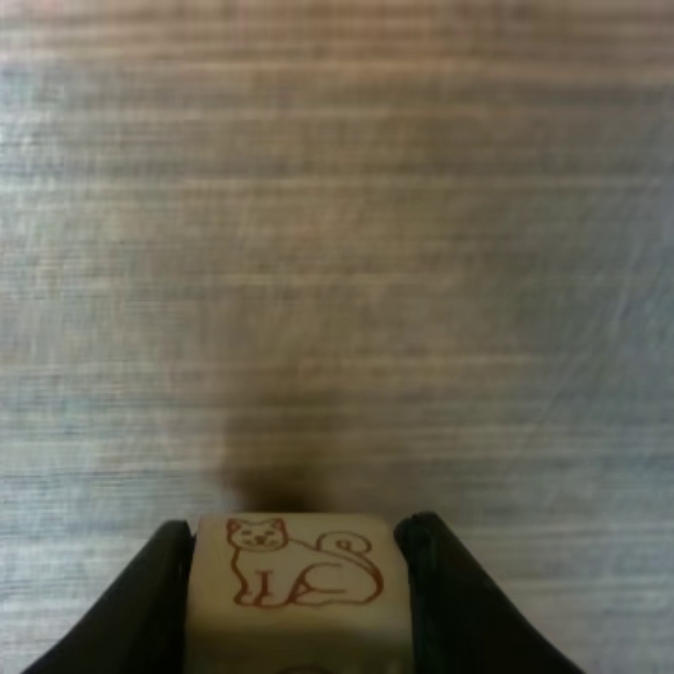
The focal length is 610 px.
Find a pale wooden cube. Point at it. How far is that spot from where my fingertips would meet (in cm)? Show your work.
Where the fingertips would meet: at (300, 553), depth: about 9.5 cm
Pale wooden cube: at (296, 596), depth: about 7.8 cm
Ahead = object depth - fingertip depth = 7.8 - 9.5 = -1.7 cm
Right of the fingertips: about 0.0 cm
Down from the fingertips: about -0.1 cm
Distance = sqrt(ahead^2 + right^2 + down^2) = sqrt((-1.7)^2 + 0.0^2 + (-0.1)^2) = 1.7 cm
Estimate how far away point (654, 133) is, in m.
0.100
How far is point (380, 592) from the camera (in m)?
0.079
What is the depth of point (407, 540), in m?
0.090
